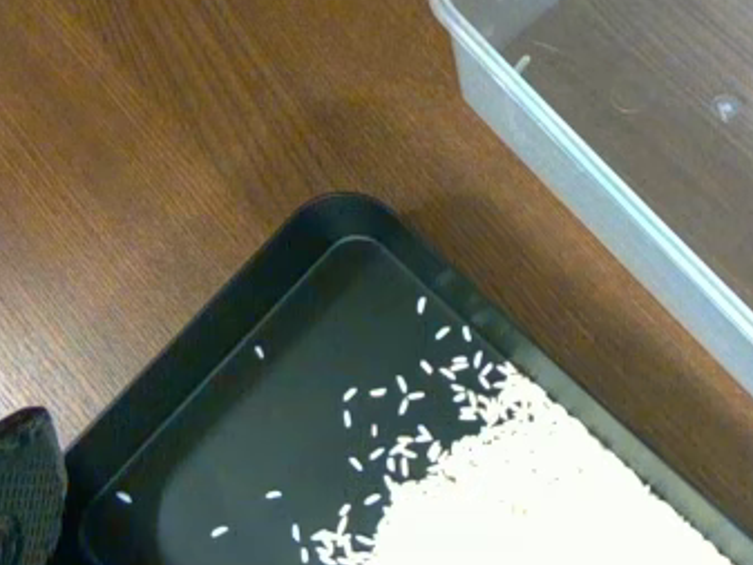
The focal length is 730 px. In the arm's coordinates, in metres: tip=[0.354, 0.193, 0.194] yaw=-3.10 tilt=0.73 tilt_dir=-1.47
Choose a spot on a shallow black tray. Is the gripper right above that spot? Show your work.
Shallow black tray: at (224, 429)
Spot straight below the gripper: (443, 407)
Offset right in the picture ≈ -0.087 m
Offset up in the picture ≈ -0.009 m
Picture right, in the arm's axes = (cos(yaw), sin(yaw)) = (cos(-3.10), sin(-3.10)) = (-0.999, -0.042)
Picture up, in the arm's axes = (-sin(yaw), cos(yaw)) = (0.042, -0.999)
Move = offset right × picture right + offset up × picture up = -0.087 × (-0.999, -0.042) + (-0.009) × (0.042, -0.999) = (0.087, 0.013) m
New position = tip + move = (0.354, 0.193) + (0.087, 0.013) = (0.441, 0.206) m
Distance to move = √(0.087² + 0.013²) = 0.088 m
Lined up (within 0.02 m)? 0.088 ≥ 0.02, so no
